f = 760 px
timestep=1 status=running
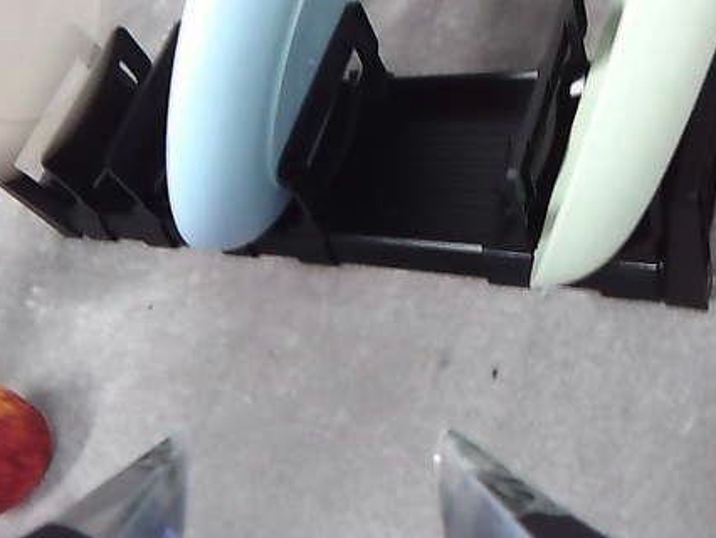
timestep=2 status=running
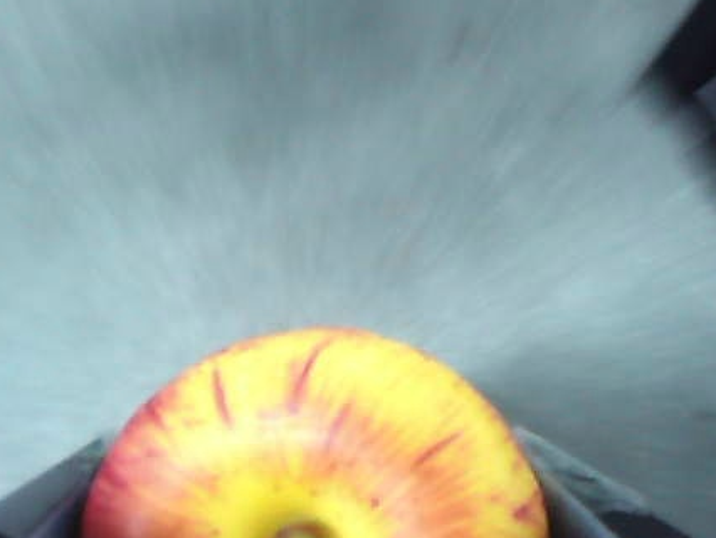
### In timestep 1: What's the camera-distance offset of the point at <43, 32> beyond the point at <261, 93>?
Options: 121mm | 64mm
121mm

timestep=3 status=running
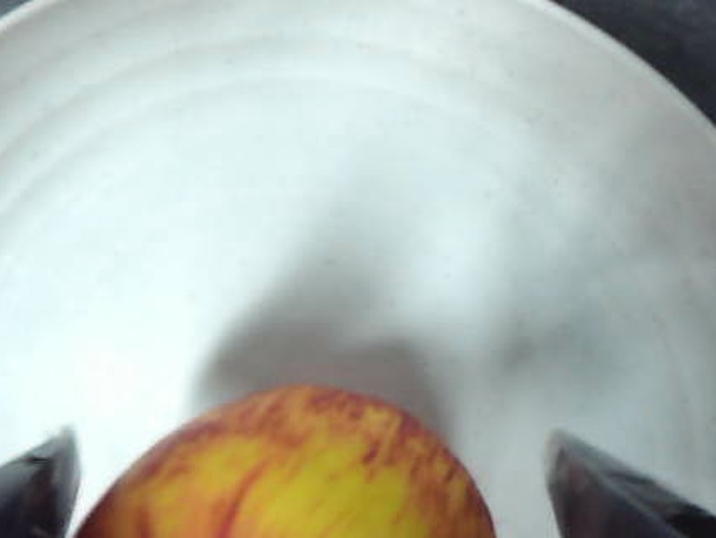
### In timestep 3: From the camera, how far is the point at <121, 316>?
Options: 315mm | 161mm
161mm

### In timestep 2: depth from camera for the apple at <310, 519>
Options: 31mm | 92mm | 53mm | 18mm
92mm

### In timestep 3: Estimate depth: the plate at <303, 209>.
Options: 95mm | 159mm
159mm

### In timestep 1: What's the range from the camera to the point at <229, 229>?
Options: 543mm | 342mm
342mm

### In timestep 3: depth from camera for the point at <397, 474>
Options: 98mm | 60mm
98mm

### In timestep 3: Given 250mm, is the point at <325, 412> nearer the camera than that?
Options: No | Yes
Yes

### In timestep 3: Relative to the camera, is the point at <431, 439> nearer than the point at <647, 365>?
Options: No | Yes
Yes

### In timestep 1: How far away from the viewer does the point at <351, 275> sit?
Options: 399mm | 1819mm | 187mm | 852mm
399mm

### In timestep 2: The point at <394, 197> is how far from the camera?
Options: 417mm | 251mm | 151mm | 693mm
251mm

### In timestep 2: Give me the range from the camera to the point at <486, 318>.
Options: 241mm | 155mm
241mm

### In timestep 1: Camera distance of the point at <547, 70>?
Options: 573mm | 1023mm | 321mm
321mm

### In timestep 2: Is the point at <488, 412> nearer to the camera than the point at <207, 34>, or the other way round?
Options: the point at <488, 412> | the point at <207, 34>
the point at <488, 412>

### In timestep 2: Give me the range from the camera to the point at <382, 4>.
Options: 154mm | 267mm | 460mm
267mm

